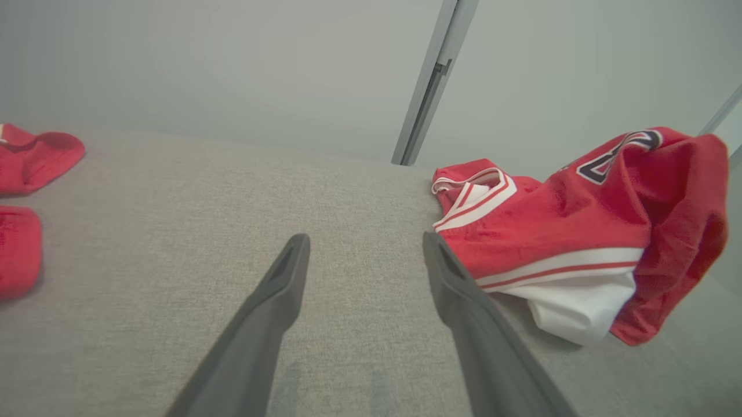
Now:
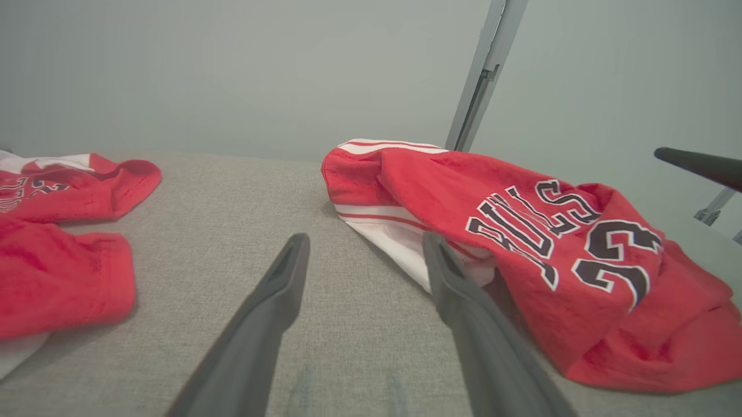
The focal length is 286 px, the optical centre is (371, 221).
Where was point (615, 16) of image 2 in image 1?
[560, 21]
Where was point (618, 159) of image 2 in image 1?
[559, 157]
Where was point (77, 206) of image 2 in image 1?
out of view
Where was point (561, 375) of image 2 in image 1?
hidden
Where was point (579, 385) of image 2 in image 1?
hidden
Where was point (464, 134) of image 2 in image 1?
[417, 130]
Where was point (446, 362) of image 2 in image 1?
[362, 334]
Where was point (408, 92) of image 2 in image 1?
[363, 81]
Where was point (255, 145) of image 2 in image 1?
[202, 126]
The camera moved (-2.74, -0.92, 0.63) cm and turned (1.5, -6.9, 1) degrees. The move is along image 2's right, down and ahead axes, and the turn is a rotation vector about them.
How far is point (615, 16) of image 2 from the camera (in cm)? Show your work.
Match in image 1: (560, 21)
Lens distortion: too large to triangulate
Depth ≈ 55.8 cm
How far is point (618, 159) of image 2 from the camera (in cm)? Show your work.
Match in image 1: (559, 157)
Lens distortion: too large to triangulate
Depth ≈ 76.8 cm
